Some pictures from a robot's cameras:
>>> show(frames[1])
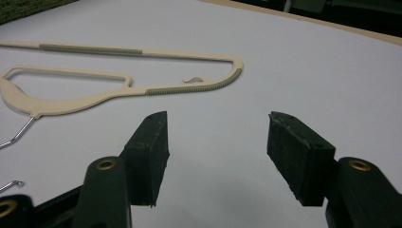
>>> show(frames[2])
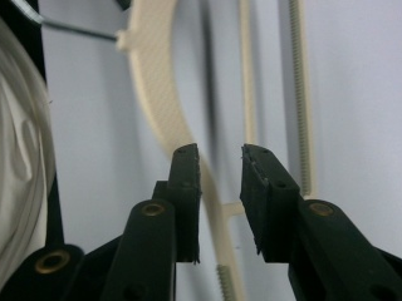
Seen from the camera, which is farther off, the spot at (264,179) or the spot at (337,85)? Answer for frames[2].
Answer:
the spot at (337,85)
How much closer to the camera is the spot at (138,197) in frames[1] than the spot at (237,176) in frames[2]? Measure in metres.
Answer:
0.117 meters
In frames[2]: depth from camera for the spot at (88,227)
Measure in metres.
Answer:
0.191 meters
